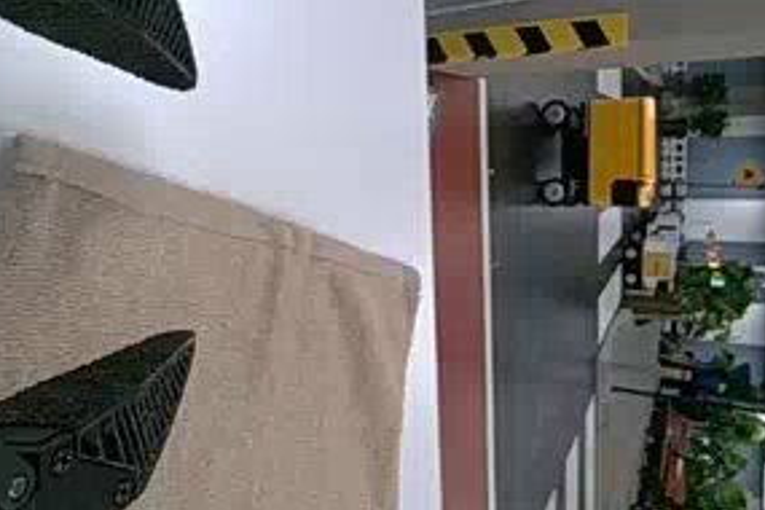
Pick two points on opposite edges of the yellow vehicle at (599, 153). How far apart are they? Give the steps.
Actual span ~ 69.6 cm
Endpoints: (599, 100), (599, 205)
Span in the image = 205 - 100 = 105 px
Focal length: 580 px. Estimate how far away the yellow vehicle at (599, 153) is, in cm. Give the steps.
Distance = focal length * actual span / span in the image = 580 * 69.6 / 105 = 384.5 cm
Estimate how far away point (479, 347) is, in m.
3.03
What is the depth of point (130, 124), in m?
0.26
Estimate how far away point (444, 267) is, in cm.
259.9
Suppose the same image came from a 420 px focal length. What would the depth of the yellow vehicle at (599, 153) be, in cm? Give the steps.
Distance = focal length * actual span / span in the image = 420 * 69.6 / 105 = 278.4 cm
